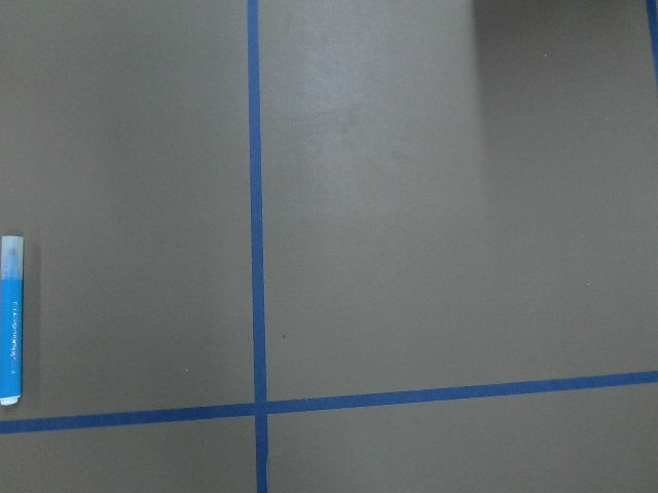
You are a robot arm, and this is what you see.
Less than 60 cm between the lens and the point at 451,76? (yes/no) Yes.
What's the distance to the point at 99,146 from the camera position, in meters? ~0.412 m.
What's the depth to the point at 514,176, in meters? ~0.438 m.
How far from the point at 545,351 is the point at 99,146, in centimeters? ~42.8 cm.
